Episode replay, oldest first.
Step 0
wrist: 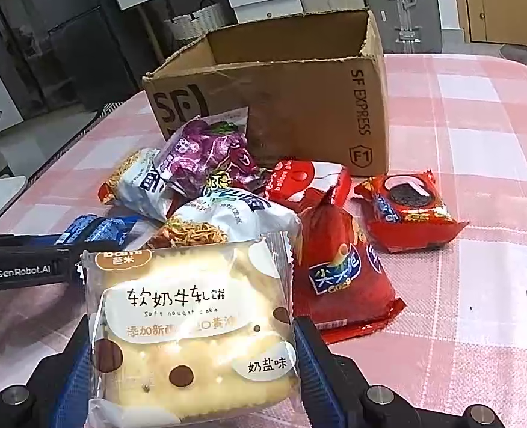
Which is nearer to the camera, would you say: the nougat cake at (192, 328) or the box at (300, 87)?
nougat cake
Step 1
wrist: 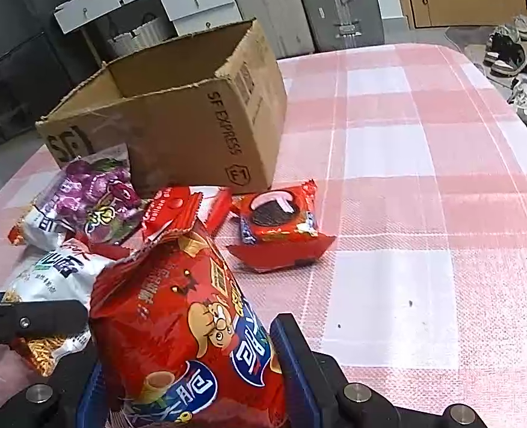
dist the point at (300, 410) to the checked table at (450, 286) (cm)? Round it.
17
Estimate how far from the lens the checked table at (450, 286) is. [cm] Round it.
21
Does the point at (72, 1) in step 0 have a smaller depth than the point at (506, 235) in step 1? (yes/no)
No
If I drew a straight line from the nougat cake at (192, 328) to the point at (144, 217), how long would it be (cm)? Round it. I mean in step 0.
27
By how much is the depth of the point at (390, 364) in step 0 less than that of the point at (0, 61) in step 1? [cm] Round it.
194
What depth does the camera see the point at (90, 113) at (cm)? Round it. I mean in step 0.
273
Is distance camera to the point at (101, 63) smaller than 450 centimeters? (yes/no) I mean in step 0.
Yes
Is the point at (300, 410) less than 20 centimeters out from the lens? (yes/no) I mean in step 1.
Yes
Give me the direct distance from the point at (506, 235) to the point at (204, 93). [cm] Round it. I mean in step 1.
25
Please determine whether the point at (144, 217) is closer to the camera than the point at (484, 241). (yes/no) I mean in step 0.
No
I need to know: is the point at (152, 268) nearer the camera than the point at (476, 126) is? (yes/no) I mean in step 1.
Yes
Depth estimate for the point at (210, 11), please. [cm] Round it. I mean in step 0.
212
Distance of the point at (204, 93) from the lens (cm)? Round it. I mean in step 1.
28
